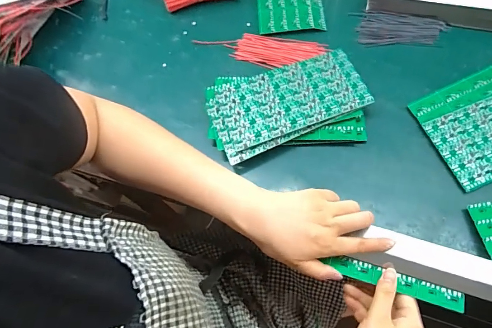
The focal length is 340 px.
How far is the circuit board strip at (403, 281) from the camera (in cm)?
36.5
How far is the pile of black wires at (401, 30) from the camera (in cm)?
52.3
